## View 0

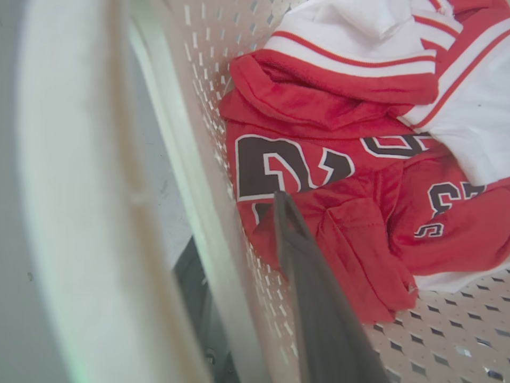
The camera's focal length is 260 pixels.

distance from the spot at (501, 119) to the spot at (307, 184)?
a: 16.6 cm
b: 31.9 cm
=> a: 16.6 cm
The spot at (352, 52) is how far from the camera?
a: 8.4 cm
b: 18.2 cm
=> b: 18.2 cm
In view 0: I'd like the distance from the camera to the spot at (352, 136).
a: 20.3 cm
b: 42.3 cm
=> a: 20.3 cm
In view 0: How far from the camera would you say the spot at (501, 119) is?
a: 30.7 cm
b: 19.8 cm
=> b: 19.8 cm
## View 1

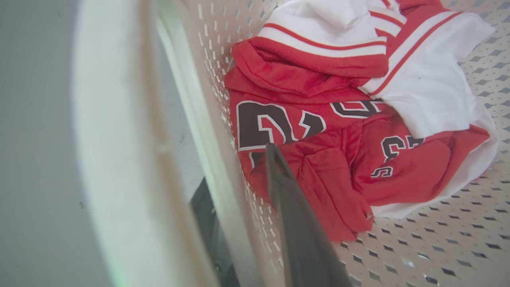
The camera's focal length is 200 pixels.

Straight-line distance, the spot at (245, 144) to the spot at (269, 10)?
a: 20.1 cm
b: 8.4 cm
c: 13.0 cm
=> c: 13.0 cm
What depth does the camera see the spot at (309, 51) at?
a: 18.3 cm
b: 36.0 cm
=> a: 18.3 cm
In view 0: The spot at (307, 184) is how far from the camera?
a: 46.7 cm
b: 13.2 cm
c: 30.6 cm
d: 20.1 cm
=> d: 20.1 cm
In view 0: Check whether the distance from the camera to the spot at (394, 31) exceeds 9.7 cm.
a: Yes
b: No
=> a: Yes
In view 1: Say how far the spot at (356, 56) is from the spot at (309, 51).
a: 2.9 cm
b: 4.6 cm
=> b: 4.6 cm
